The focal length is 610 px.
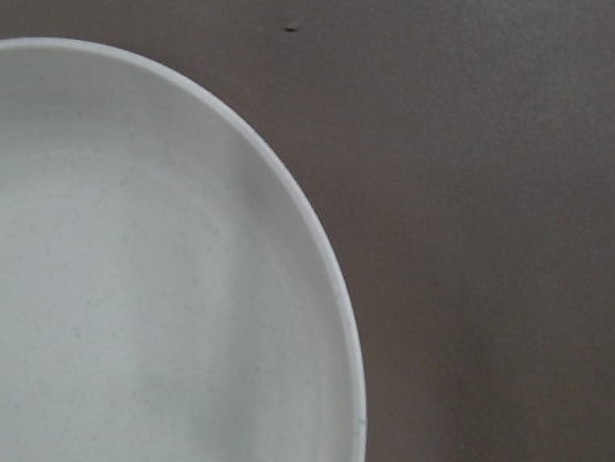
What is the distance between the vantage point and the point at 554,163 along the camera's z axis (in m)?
0.17

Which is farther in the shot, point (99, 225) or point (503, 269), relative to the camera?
point (99, 225)

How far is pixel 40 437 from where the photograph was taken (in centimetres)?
18.3

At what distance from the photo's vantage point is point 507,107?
0.557ft

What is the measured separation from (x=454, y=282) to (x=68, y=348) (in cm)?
11.6

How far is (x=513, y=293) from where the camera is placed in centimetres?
16.3

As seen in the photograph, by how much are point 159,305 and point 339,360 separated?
0.189ft

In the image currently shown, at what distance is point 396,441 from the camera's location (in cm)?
16.4

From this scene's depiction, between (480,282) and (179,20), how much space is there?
122mm

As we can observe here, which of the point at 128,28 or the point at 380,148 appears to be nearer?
the point at 380,148

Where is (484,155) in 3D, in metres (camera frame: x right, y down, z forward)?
(0.049, -0.021, 0.169)

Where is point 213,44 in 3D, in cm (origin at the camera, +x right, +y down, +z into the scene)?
(-2.9, -5.8, 19.0)

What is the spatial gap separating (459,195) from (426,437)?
0.07m

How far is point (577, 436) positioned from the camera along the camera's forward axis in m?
0.16

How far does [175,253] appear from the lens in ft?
0.59

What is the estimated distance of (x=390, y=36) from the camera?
0.18 metres

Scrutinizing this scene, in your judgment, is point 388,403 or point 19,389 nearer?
point 388,403

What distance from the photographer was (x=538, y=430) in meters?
0.16

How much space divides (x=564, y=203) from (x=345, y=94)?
6.7 centimetres

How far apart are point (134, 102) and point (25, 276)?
6.5 centimetres

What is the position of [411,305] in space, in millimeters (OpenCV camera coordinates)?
(29, 20, 168)
